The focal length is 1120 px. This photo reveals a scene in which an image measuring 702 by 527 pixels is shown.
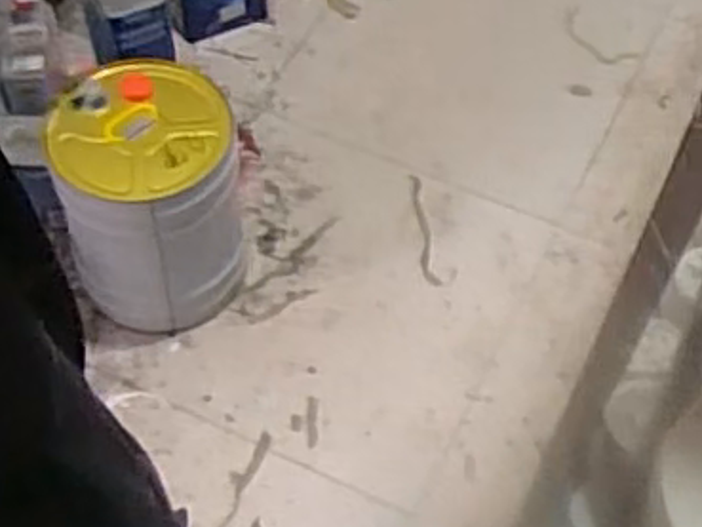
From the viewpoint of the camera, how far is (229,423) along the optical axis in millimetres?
1736

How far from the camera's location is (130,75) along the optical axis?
1.733 m

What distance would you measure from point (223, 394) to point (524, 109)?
32.77 inches

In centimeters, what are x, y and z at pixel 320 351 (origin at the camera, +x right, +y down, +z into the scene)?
(-5.0, 14.3, 182.7)

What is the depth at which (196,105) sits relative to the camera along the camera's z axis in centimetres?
171.3

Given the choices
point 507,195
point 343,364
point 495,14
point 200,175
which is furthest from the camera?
point 495,14

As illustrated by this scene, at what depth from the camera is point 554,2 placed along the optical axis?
2.348m

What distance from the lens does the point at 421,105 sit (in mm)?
2179

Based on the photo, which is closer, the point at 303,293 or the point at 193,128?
the point at 193,128

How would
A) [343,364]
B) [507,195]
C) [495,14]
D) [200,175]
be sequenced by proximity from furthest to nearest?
1. [495,14]
2. [507,195]
3. [343,364]
4. [200,175]

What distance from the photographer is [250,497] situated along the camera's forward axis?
1666 millimetres

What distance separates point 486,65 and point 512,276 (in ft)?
1.782

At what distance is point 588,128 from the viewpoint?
2122 millimetres

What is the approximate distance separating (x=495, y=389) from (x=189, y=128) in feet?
2.048

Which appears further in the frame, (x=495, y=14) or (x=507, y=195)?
(x=495, y=14)

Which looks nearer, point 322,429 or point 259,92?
point 322,429

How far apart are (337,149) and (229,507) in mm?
755

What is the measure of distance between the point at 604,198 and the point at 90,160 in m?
0.932

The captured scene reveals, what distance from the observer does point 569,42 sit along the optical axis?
2267 millimetres

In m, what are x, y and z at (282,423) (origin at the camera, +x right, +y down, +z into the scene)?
(-0.107, 0.249, 1.740)

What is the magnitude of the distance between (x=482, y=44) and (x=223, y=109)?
736 millimetres

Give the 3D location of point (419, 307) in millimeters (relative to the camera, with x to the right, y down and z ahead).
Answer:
(114, 73, 1874)

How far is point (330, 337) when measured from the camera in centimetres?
184.5
